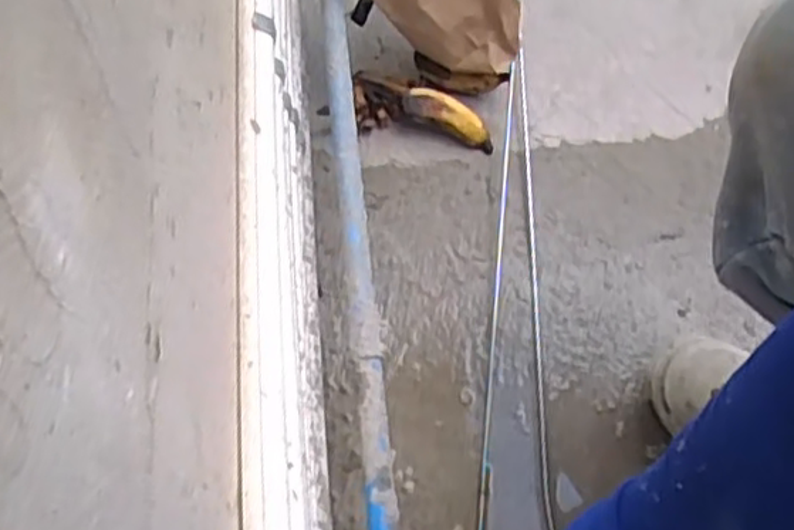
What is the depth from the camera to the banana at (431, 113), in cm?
85.6
